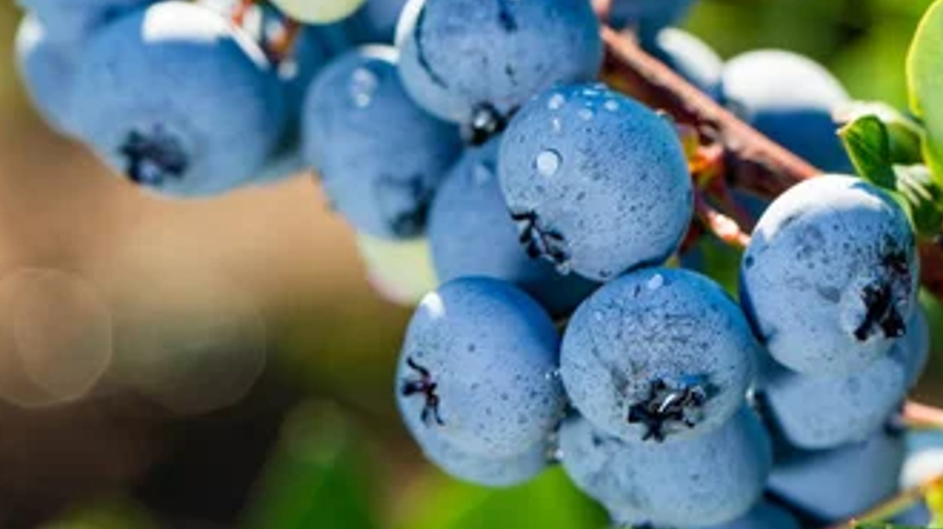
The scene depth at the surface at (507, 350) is 198mm.
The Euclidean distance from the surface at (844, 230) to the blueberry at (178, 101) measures 55mm.
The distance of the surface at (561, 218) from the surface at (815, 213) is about 17mm.
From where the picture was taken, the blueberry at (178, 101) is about 216mm away.
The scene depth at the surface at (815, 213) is 191mm.
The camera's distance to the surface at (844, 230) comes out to 191mm.
